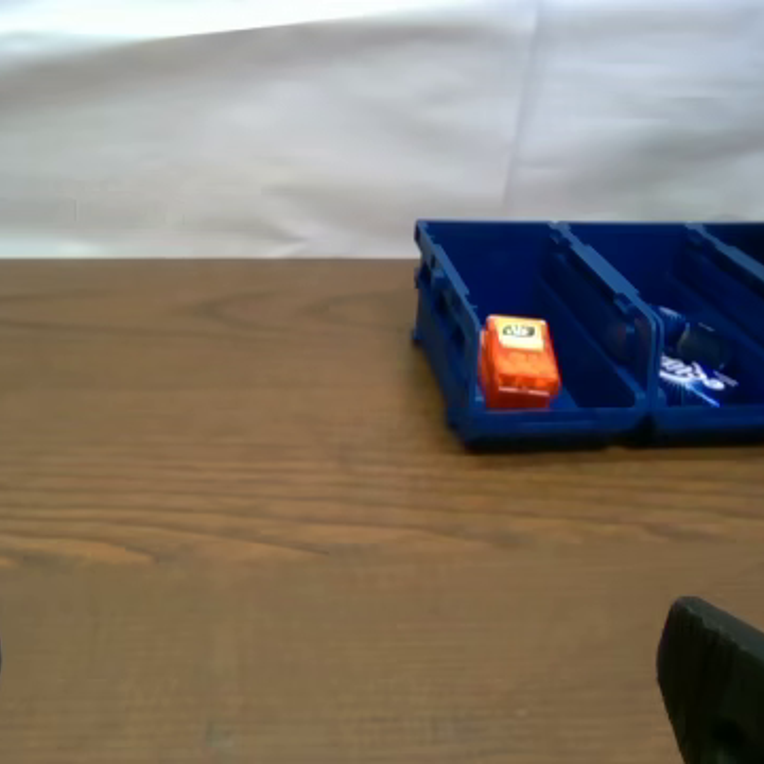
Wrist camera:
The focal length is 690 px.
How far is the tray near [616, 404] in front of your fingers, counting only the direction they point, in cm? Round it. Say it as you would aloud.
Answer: Twenty-eight centimetres.
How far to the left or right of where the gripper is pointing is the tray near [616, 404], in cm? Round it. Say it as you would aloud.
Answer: Fifteen centimetres to the right.
